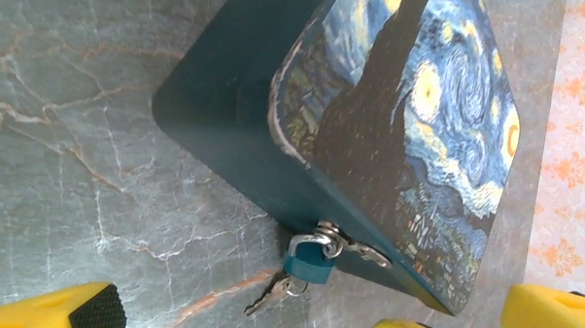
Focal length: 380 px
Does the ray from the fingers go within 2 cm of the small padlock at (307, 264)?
No.
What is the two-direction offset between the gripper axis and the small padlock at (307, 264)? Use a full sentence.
Aligning the claw with the small padlock at (307, 264) in the tool frame takes 0.2 cm left and 5.3 cm down.
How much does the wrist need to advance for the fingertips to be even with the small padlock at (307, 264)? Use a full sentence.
The fingertips would draw even with the small padlock at (307, 264) after a forward move of 7.5 cm.
